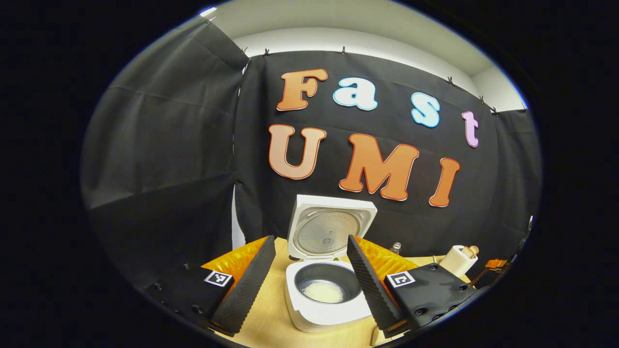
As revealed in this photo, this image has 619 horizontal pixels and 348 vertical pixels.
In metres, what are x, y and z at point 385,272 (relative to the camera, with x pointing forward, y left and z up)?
(0.074, -0.051, -0.074)

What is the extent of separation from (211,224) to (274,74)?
43.32 inches

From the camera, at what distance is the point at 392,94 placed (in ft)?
2.067

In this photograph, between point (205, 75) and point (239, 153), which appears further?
point (239, 153)

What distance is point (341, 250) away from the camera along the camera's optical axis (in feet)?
1.457

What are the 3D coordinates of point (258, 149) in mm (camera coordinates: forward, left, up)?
(888, 310, 178)

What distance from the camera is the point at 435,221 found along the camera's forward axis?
62.2 centimetres

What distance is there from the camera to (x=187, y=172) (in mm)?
536

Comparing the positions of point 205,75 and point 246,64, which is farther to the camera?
point 246,64

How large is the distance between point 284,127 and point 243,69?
65.7cm

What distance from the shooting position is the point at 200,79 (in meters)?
0.474

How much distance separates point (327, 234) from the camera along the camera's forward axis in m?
0.410

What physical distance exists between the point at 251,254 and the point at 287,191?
75.4 centimetres

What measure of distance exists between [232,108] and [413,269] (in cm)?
106.2

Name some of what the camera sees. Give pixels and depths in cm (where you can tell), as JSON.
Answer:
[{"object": "rice cooker", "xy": [328, 232], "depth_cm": 40.7}, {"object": "pale wall strip", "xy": [367, 36]}]

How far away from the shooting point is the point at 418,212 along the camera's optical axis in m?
0.653

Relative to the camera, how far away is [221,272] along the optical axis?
72 mm

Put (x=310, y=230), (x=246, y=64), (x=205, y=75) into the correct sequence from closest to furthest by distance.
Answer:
(x=310, y=230) → (x=205, y=75) → (x=246, y=64)
